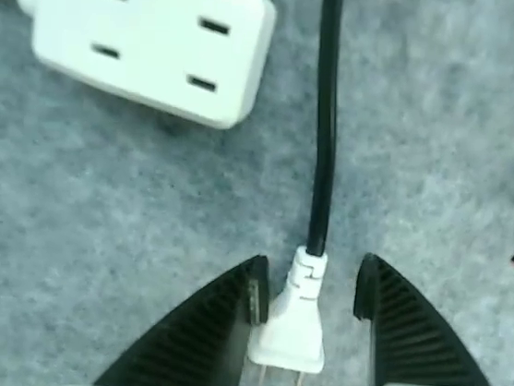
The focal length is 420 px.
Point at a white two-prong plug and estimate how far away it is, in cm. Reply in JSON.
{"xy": [289, 342], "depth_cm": 12.5}
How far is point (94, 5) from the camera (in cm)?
8.4
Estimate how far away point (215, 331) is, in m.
0.096
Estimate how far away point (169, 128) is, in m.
0.113
